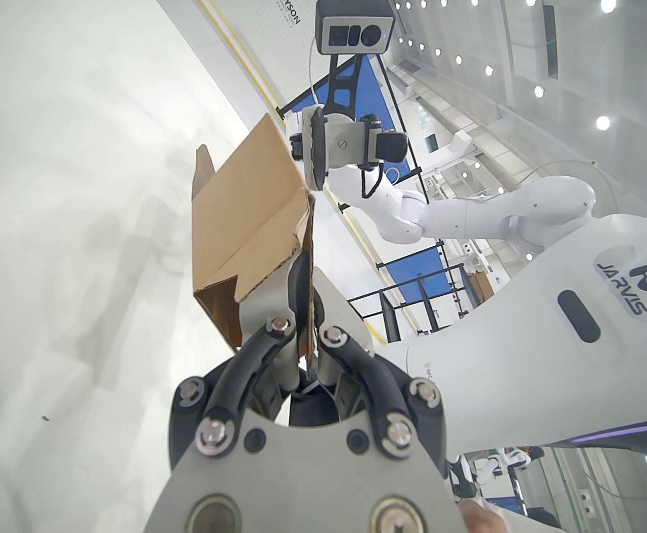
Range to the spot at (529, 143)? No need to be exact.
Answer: Maybe 4.0m.
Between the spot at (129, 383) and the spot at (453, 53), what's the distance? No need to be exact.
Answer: Estimated: 6.9m.
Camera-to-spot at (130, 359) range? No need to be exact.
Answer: Around 0.2m.
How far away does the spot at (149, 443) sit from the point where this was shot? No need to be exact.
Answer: That's 0.2m.
